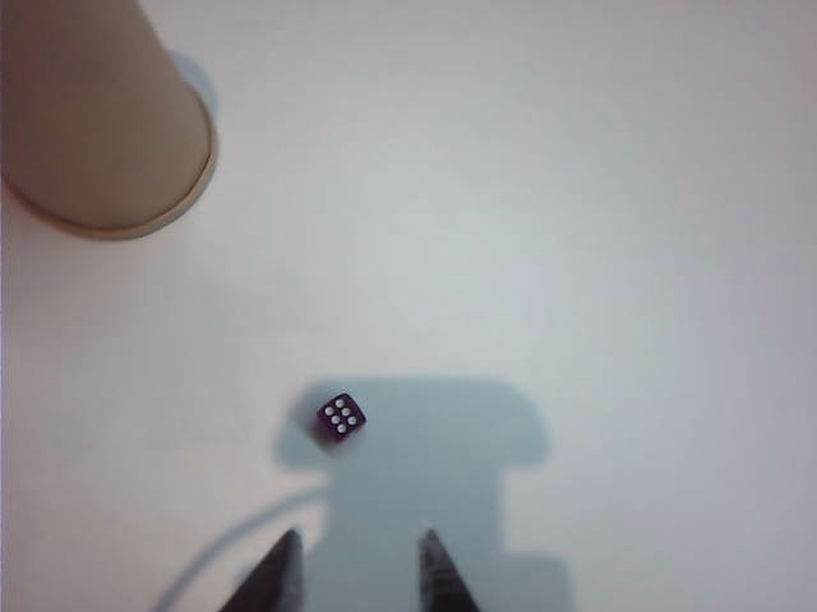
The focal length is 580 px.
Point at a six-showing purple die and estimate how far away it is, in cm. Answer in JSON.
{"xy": [341, 417], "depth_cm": 18.1}
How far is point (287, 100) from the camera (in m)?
0.23
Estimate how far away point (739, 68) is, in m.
0.26
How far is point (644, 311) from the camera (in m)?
0.21
